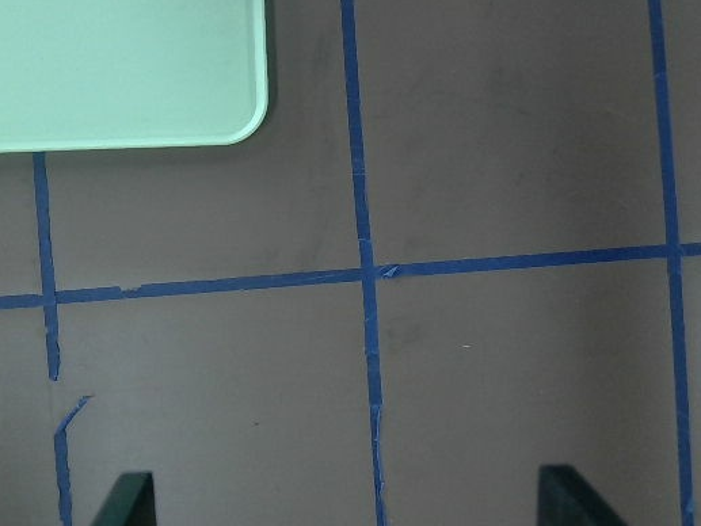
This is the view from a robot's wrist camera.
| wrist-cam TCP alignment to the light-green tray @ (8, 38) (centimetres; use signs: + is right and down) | [-23.2, -18.9] |
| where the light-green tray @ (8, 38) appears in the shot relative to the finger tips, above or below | above |
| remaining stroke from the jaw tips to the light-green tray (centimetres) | 33.4 |
